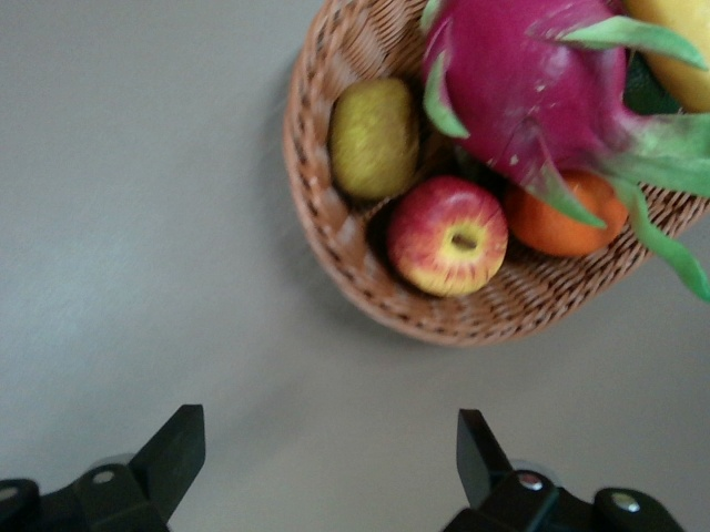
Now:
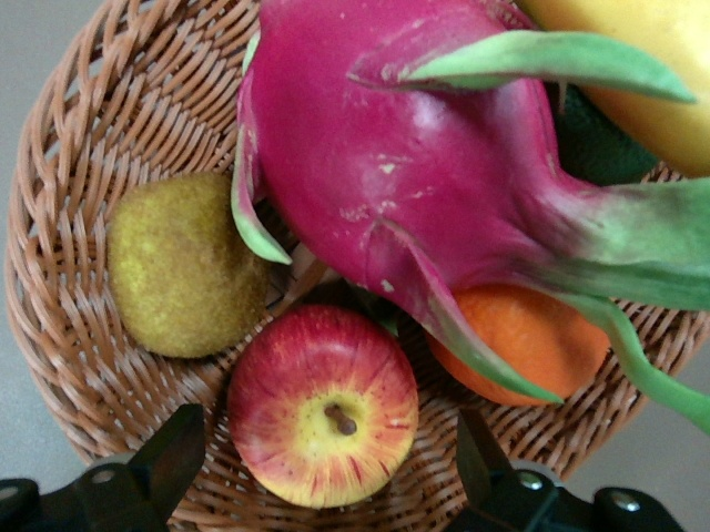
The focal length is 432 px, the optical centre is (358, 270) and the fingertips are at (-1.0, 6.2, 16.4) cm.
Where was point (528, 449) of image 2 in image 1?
[559, 288]
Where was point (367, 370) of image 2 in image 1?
[487, 213]
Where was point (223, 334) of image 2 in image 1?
[397, 184]
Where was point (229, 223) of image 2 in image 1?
[411, 113]
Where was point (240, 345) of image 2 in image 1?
[394, 195]
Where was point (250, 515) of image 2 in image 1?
[388, 301]
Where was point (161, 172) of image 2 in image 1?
[355, 75]
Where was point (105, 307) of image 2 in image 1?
[325, 159]
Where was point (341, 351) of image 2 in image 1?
[474, 199]
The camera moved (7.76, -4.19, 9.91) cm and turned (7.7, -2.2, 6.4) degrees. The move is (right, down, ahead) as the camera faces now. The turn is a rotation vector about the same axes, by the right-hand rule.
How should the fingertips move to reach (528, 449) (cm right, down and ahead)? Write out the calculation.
In image 1: (559, 288)
Lens distortion: small
Without the rotation = (559, 288) rotated by (-7.7, 2.2, -6.4) degrees = (586, 323)
Shift in y = 323 - 449 = -126 px
Pixels from centre = 323 - 270 = 53 px
Depth = (focal length * move down - pixels from centre * move ahead) / shift = (432 * (-4.19) - 53 * 9.91) / (-126) = (-1810.08 - 525.23) / (-126) = -2335.31 / (-126) = 18.5 cm
Right of the camera = (x - centre x) * depth / focal length = (528 - 358) * 18.5 / 432 = 7.3 cm
Down from the camera = (y - centre y) * depth / focal length = (449 - 270) * 18.5 / 432 = 7.7 cm
Offset = (right, down, depth) - fingertips = (7.3, 7.7, 18.5) - (-1.0, 6.2, 16.4) = (8.3, 1.5, 2.1) cm
Would the fingertips close on that exact spot? no
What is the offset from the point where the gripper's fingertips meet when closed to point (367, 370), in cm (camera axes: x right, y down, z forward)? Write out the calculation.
In image 1: (487, 213)
Lens distortion: small
Without the rotation = (487, 213) rotated by (-7.7, 2.2, -6.4) degrees = (500, 256)
Shift in x = 500 - 367 = 133 px
Pixels from centre = 500 - 358 = 142 px
Depth = (focal length * move right - pixels from centre * move ahead) / shift = (432 * 7.76 - 142 * 9.91) / 133 = (3352.32 - 1407.22) / 133 = 1945.1 / 133 = 14.6 cm
Right of the camera = (x - centre x) * depth / focal length = (367 - 358) * 14.6 / 432 = 0.3 cm
Down from the camera = (y - centre y) * depth / focal length = (370 - 270) * 14.6 / 432 = 3.4 cm
Offset = (right, down, depth) - fingertips = (0.3, 3.4, 14.6) - (-1.0, 6.2, 16.4) = (1.3, -2.8, -1.8) cm
Would the fingertips close on that exact spot? no
